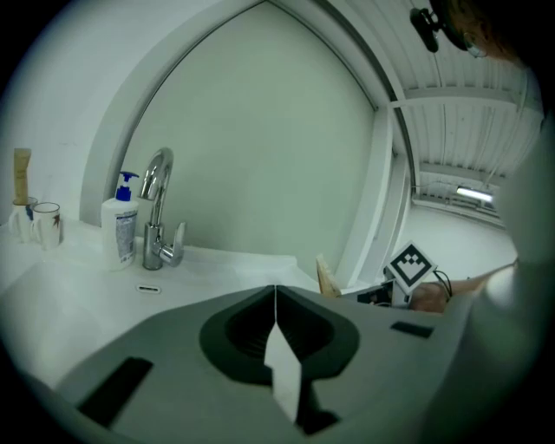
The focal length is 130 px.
camera range to pixel <206, 305>: 0.06 meters
pixel <358, 238> vs pixel <270, 122> closest: pixel <270, 122>
pixel <323, 182> to pixel <297, 150> depth separation: 0.16 meters
range to pixel <299, 259>: 0.79 meters
pixel <264, 179> depth from viewpoint: 0.55 meters
